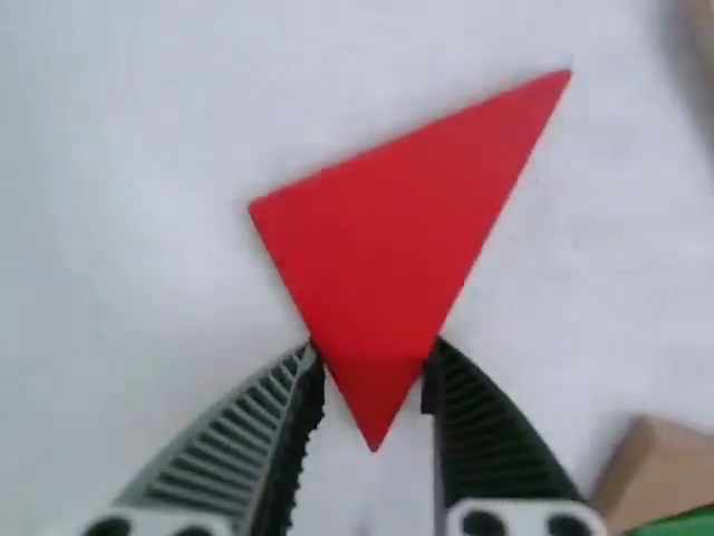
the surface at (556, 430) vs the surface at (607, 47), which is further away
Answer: the surface at (556, 430)
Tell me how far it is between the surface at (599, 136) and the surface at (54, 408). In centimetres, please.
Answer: 14.6 centimetres
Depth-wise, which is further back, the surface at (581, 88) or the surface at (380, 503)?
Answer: the surface at (380, 503)
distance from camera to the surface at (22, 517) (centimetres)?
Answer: 14.7 centimetres
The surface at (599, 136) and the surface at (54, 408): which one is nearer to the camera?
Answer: the surface at (599, 136)
